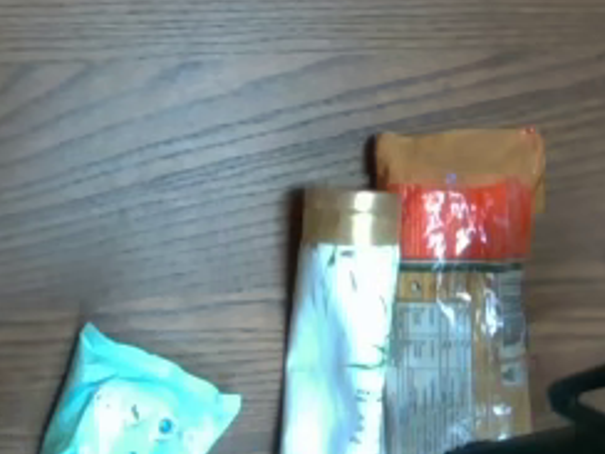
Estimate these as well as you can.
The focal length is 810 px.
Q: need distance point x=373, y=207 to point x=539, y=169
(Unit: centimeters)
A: about 10.7 cm
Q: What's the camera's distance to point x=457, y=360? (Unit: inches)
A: about 16.3 in
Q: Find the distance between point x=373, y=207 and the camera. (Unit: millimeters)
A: about 386 mm
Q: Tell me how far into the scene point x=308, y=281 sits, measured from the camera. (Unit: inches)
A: about 15.7 in
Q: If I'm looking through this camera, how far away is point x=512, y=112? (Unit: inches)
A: about 18.2 in
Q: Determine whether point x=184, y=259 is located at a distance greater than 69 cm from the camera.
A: no
